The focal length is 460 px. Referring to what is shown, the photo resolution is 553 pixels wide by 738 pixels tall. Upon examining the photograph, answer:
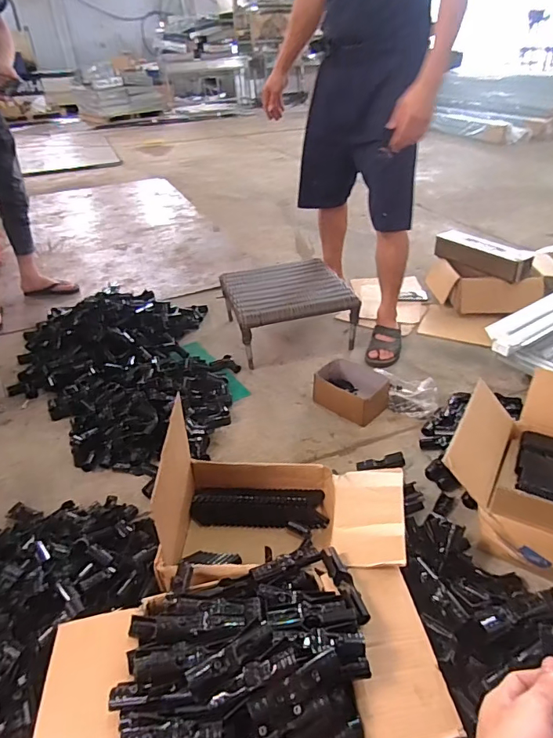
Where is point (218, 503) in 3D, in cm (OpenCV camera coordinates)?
(-13.2, 30.9, 106.4)

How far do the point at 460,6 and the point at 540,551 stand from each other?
1203 millimetres

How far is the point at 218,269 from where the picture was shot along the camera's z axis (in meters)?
2.23

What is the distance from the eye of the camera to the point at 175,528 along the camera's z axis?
89.8 centimetres

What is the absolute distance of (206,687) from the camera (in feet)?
2.01

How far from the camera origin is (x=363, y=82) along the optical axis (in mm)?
1284

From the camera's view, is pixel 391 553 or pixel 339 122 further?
pixel 339 122

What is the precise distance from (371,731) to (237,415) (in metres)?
0.85

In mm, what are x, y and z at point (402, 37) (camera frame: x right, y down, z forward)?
(323, -852, 1190)

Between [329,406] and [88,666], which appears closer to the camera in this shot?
[88,666]

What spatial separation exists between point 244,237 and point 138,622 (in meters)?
2.17

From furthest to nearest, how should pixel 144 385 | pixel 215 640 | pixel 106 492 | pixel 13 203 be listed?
pixel 13 203 > pixel 144 385 > pixel 106 492 > pixel 215 640

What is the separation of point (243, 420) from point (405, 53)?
1.07 meters

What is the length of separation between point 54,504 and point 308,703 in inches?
30.06

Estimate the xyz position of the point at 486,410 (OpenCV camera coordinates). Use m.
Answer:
(0.463, 0.093, 1.024)

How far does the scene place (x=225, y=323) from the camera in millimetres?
1782

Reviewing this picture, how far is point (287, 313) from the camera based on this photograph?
4.901 ft

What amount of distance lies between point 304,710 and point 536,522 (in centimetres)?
55.1

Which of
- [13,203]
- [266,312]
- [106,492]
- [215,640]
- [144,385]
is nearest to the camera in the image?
[215,640]

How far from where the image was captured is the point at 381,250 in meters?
1.47

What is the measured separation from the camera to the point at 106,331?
5.106ft

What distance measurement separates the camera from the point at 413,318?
174.4 centimetres

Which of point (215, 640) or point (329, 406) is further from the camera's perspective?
point (329, 406)
